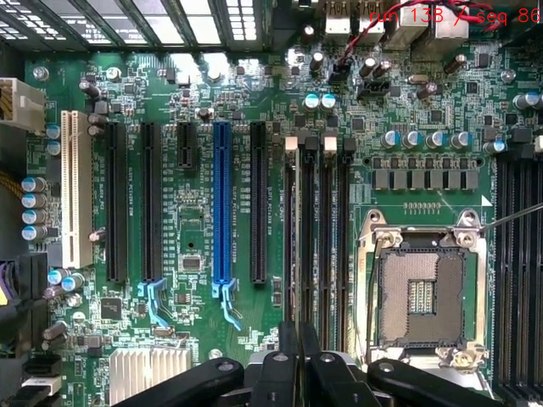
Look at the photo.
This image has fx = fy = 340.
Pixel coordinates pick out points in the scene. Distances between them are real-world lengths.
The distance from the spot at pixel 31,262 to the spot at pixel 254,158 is 13.8 cm.
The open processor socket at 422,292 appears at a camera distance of 19.6 cm.
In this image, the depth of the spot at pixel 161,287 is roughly 19.4 cm.
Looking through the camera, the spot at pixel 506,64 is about 19.5 cm away.
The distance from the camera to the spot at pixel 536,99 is 18.7 cm.
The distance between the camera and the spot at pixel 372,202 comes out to 19.6 cm.
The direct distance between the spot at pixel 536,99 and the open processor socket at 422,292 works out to 12.8 cm.
